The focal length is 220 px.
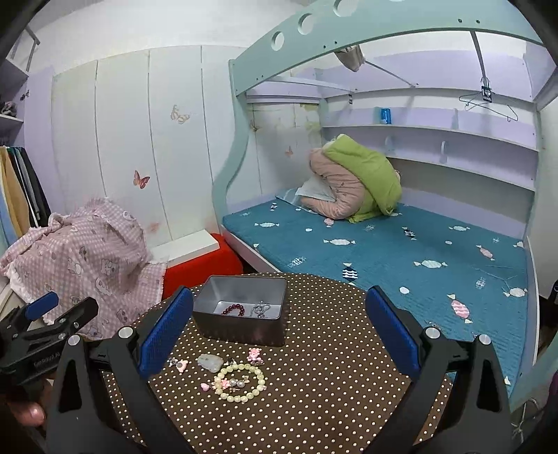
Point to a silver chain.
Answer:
(260, 308)

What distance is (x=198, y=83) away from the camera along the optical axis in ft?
3.997

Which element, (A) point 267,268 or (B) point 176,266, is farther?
(B) point 176,266

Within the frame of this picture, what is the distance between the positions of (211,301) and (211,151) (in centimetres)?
133.6

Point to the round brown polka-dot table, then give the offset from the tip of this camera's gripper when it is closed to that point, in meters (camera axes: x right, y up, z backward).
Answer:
[335,377], offset (0.076, -0.168, -0.105)

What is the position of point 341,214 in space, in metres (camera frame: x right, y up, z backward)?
(0.404, 0.083, -1.335)

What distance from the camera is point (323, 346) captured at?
0.288 m

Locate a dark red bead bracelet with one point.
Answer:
(234, 309)

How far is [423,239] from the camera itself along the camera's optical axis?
102.5 centimetres

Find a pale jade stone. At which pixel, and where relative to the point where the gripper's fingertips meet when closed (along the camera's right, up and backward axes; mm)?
(210, 361), offset (-104, -165, -138)

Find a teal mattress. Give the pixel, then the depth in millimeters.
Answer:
(401, 251), 951 millimeters

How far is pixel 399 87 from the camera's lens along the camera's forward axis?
1.168m

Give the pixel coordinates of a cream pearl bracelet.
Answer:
(240, 381)

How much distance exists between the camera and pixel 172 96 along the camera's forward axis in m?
1.150

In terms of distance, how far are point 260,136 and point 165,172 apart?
797 millimetres

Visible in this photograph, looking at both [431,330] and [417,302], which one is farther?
[417,302]

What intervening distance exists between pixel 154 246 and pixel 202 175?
24.95 inches

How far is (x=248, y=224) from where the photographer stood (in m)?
1.463

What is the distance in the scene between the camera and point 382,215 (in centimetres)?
137.8

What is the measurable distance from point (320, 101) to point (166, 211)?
1683 millimetres

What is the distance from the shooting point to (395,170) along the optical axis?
1.374m

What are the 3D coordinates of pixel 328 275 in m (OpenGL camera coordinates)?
(0.213, -0.203, -0.888)

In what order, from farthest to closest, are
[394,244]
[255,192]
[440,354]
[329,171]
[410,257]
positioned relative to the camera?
[255,192] > [329,171] > [394,244] > [410,257] > [440,354]
